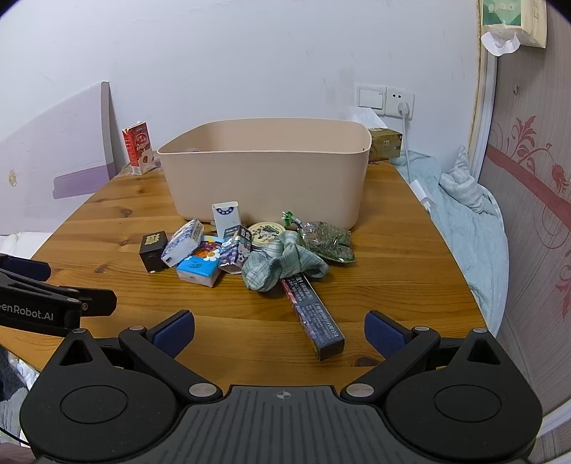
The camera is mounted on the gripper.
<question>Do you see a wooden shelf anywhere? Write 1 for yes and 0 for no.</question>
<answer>0</answer>
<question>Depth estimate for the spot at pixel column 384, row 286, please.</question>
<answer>approx. 0.283m</answer>
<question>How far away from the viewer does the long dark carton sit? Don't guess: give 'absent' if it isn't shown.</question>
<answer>approx. 0.226m</answer>
